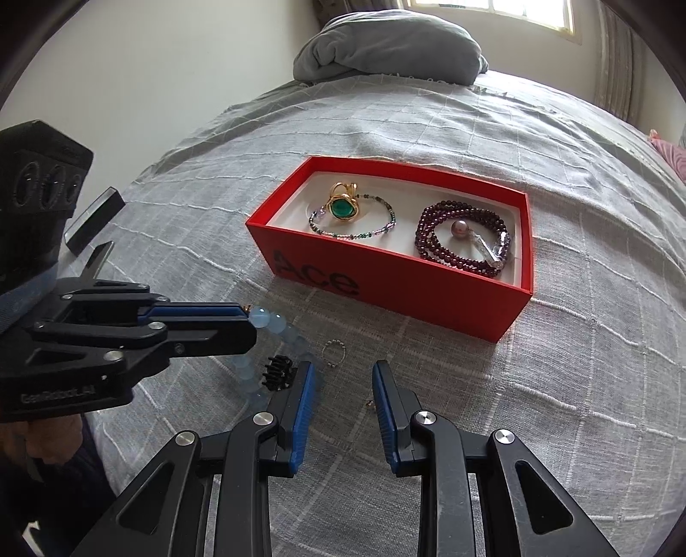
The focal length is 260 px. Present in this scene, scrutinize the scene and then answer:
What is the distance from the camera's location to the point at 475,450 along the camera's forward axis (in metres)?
0.064

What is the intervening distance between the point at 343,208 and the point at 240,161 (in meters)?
0.314

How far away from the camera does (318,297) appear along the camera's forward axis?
0.193m

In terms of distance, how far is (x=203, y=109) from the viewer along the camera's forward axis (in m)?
1.013

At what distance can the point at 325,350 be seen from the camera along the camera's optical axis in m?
0.170

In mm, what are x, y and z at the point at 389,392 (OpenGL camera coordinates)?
(17, -34, -93)

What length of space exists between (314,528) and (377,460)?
0.186ft

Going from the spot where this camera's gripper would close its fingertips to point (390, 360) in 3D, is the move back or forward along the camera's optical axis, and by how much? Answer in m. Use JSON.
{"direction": "forward", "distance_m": 0.028}

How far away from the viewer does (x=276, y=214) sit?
0.187 metres

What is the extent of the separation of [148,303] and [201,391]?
0.085 metres

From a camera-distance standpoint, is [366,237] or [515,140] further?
[515,140]

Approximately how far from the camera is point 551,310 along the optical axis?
149 mm

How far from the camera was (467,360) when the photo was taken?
0.146 metres

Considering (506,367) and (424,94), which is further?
(424,94)

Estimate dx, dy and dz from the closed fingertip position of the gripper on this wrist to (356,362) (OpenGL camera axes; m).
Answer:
(0.006, -0.001, -0.033)

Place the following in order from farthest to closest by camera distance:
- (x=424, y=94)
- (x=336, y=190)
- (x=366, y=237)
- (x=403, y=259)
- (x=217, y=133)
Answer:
(x=217, y=133)
(x=424, y=94)
(x=336, y=190)
(x=366, y=237)
(x=403, y=259)

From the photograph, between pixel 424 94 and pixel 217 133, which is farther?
pixel 217 133

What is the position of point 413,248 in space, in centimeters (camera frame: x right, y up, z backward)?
(4.2, 3.2, -15.6)

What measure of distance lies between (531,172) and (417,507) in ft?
1.164

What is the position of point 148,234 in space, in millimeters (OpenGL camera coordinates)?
(-306, 105, -319)

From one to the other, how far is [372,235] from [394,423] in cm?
11.4

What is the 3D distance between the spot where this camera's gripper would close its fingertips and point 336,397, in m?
0.032

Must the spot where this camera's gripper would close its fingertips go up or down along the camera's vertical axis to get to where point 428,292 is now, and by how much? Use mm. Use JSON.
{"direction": "up", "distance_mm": 42}

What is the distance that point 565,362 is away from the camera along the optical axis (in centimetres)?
12.8

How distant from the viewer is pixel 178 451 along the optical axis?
5.7cm

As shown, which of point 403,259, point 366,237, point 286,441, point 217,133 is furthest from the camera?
point 217,133

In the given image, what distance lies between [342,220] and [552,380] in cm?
18.0
